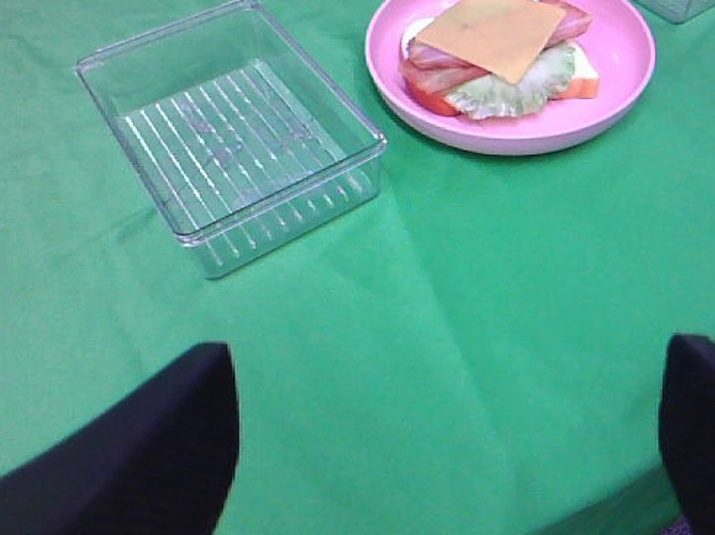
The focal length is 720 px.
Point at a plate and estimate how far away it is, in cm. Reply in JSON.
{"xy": [616, 41], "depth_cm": 55.2}
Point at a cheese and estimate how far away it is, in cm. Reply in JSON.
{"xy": [493, 31], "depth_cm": 52.7}
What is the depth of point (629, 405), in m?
0.377
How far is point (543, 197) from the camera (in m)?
0.469
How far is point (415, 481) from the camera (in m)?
0.352
